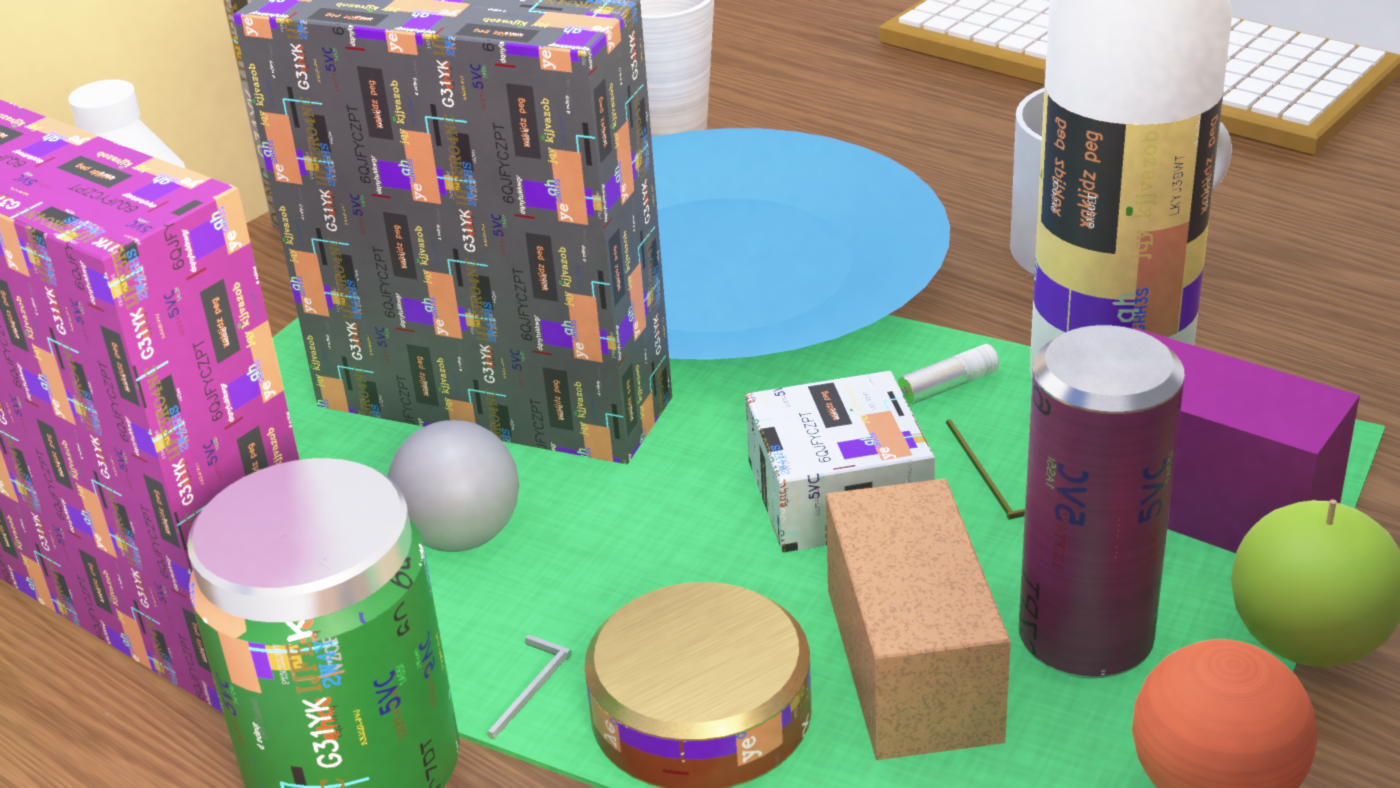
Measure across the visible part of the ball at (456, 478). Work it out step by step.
Physical size ≈ 5.5 cm
Edges: (429, 425), (488, 541)
Size in pixels = √((488 - 429)² + (541 - 425)²) = 130 px
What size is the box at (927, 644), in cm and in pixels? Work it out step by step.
Physical size ≈ 10.9 cm
Edges: (882, 486), (957, 749)
Size in pixels = √((957 - 882)² + (749 - 486)²) = 273 px
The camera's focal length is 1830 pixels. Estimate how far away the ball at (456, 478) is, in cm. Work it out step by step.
Depth = focal length · physical size / size in pixels = 1830 · 5.5 / 130 = 77.4 cm
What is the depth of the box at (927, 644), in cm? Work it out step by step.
Depth = focal length · physical size / size in pixels = 1830 · 10.9 / 273 = 73.1 cm
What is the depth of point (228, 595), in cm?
60.1
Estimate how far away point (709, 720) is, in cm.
65.5
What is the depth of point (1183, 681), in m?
0.626
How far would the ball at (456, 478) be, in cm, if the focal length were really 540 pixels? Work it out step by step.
Depth = focal length · physical size / size in pixels = 540 · 5.5 / 130 = 22.8 cm
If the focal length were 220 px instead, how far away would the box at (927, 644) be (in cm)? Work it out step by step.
Depth = focal length · physical size / size in pixels = 220 · 10.9 / 273 = 8.8 cm
